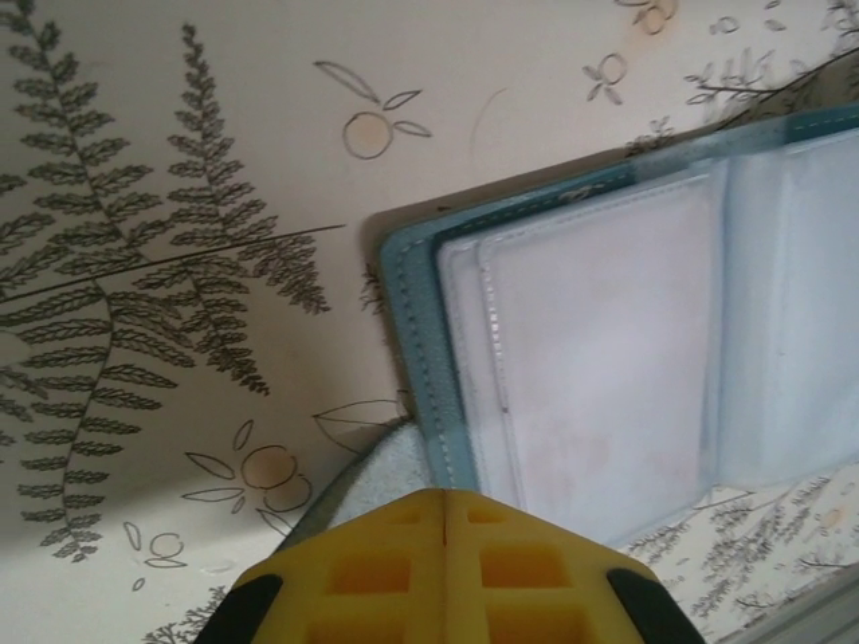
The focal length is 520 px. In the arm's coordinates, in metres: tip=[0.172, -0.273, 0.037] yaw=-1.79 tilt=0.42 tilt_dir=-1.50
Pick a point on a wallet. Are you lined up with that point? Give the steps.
Wallet: pixel (627, 336)
Going straight down, the gripper lands at: (404, 454)
Gap right in the image ~ 0.052 m
Gap up in the image ~ 0.021 m
Image right, in the arm's axes = (cos(yaw), sin(yaw)) = (cos(-1.79), sin(-1.79)) = (-0.217, -0.976)
Image up, in the arm's axes = (-sin(yaw), cos(yaw)) = (0.976, -0.217)
Move = gap right * image right + gap up * image up = 0.052 * (-0.217, -0.976) + 0.021 * (0.976, -0.217) = (0.009, -0.055) m
New position = tip + move = (0.172, -0.273) + (0.009, -0.055) = (0.181, -0.328) m
Length of the move = sqrt(0.009**2 + (-0.055)**2) = 0.056 m
Lined up (within 0.02 m)? 0.056 >= 0.02, so no
